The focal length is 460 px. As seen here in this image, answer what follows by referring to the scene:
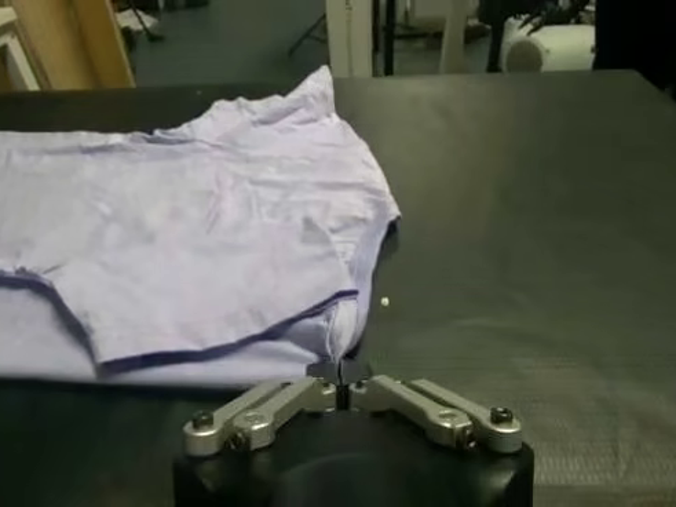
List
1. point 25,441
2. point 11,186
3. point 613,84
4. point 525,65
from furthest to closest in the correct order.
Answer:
point 525,65 > point 613,84 > point 11,186 > point 25,441

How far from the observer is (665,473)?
0.662 feet

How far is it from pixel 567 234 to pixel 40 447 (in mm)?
346

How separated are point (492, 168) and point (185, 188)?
26.5cm

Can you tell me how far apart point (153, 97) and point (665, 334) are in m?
0.561

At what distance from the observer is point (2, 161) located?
1.466 ft

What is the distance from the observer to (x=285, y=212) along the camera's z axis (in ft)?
1.161

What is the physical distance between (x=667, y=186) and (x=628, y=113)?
13.2cm

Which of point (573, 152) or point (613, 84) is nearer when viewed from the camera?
point (573, 152)

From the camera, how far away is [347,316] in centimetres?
26.3

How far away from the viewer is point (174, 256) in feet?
1.038

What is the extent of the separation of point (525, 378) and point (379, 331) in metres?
0.081

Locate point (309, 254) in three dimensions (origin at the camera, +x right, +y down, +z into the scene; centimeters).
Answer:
(-2.0, 0.1, 30.3)

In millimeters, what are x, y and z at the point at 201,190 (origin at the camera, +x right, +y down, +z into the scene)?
(-117, -54, 385)

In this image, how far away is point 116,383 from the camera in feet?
0.791

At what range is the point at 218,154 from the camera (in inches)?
17.10

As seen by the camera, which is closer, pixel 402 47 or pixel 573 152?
pixel 573 152

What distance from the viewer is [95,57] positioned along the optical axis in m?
2.146

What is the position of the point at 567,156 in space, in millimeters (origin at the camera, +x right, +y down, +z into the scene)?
(199, -84, 403)

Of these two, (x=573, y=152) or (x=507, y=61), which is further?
(x=507, y=61)

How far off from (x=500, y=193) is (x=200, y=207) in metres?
0.241

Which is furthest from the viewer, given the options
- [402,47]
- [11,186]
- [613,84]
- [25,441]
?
[402,47]

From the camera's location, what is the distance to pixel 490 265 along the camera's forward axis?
0.999 ft
